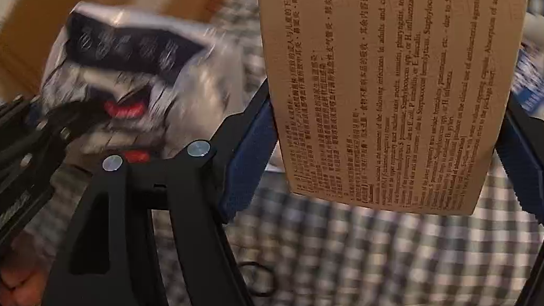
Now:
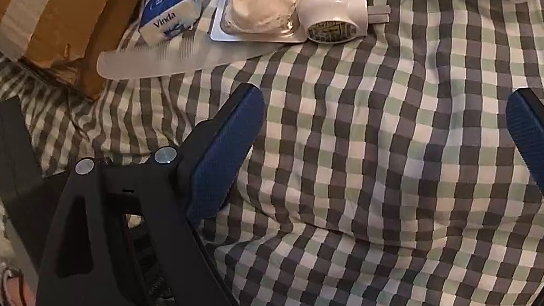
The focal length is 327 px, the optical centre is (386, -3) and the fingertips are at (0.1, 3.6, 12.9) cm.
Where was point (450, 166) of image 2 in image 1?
[444, 275]
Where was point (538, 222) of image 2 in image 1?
out of view
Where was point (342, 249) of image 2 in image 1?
out of view
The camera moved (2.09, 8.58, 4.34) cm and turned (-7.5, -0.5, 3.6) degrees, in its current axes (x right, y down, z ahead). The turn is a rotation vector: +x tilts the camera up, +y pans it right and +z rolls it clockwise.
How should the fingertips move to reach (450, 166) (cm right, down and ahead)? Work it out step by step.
In image 1: (444, 275)
Lens distortion: too large to triangulate
Estimated depth: about 14.5 cm
Right of the camera: about 3.2 cm
Down from the camera: about 8.4 cm
Offset = (right, down, depth) - fingertips = (3.2, 8.4, 14.5) - (0.1, 3.6, 12.9) = (3.1, 4.8, 1.6) cm
Is that point where the fingertips would close? no
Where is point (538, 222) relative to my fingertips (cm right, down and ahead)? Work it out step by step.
In image 1: out of view, so can't triangulate
Estimated depth: about 13.2 cm
Right of the camera: about 8.3 cm
Down from the camera: about 12.2 cm
Offset = (right, down, depth) - fingertips = (8.3, 12.2, 13.2) - (0.1, 3.6, 12.9) = (8.2, 8.6, 0.3) cm
Is that point where the fingertips would close? no
